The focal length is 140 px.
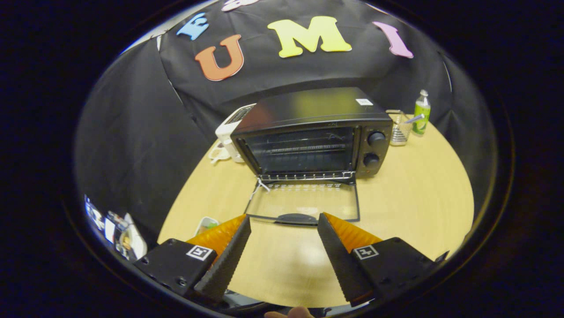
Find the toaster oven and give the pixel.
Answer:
[315, 132]

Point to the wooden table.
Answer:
(418, 198)

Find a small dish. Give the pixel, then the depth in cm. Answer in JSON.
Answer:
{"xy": [205, 224], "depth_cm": 28.1}

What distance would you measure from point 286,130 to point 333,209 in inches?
8.82

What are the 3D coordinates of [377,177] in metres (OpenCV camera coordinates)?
(0.242, 0.050, 0.318)

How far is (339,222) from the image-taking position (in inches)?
4.56

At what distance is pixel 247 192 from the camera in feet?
1.33

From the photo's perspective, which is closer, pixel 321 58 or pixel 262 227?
pixel 262 227

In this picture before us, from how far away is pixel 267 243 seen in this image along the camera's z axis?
26.3 centimetres

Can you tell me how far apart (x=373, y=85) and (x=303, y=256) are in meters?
0.81

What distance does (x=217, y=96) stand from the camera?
25.49 inches

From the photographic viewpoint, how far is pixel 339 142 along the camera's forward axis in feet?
1.29

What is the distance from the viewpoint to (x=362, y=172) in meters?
0.30

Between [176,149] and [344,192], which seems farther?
[176,149]

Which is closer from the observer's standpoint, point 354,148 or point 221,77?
point 354,148

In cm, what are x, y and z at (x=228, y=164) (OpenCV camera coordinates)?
(-22.9, 1.3, 53.4)

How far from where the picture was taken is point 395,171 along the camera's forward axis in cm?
30.8

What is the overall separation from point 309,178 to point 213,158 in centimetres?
43.2

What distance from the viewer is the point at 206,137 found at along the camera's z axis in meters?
0.85

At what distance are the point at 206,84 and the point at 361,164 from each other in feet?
2.83
